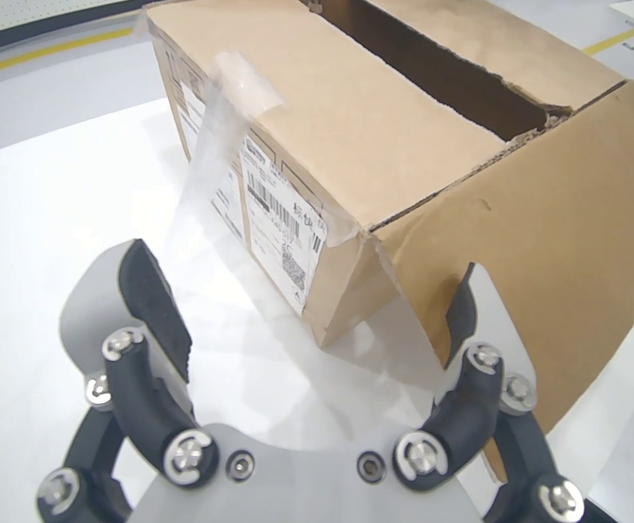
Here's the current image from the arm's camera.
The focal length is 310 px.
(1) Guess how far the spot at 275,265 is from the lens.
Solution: roughly 23.5 cm
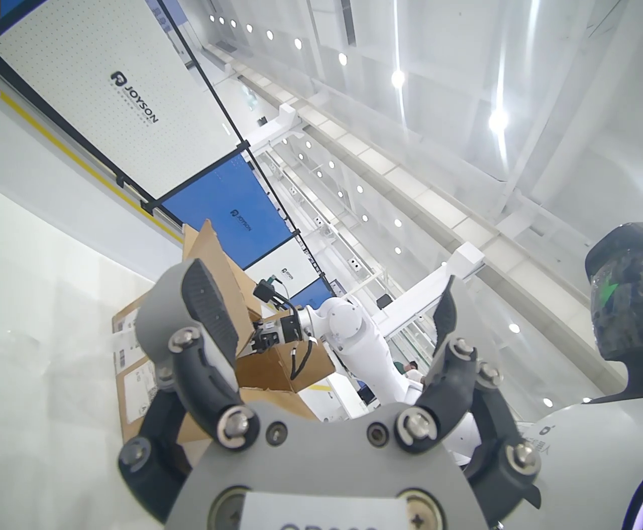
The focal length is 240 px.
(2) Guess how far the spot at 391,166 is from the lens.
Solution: roughly 586.2 cm
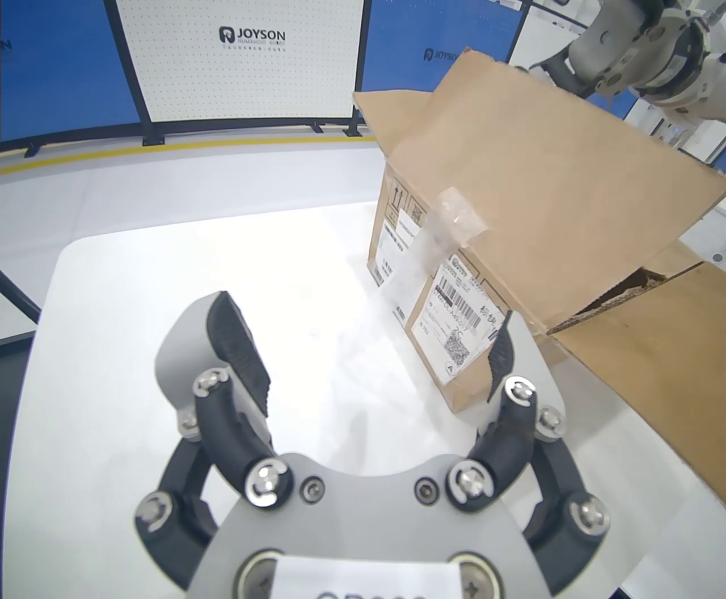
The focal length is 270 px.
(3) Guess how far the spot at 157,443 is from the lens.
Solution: roughly 23.3 cm
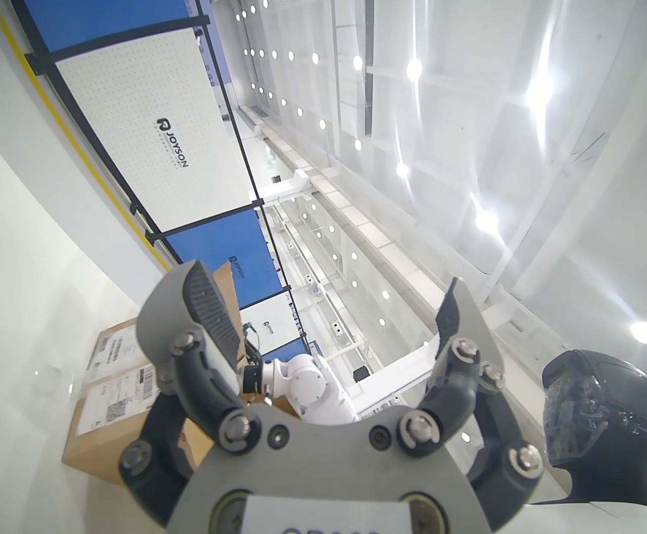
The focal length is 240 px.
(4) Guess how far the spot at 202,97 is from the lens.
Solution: roughly 188.0 cm
